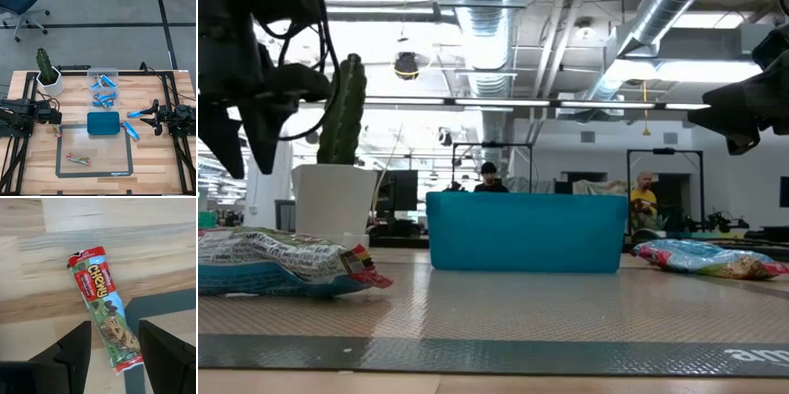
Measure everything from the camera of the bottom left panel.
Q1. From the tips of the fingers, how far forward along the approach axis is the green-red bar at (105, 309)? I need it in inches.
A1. Roughly 2.9 in

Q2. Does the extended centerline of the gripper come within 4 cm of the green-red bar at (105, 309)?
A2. Yes

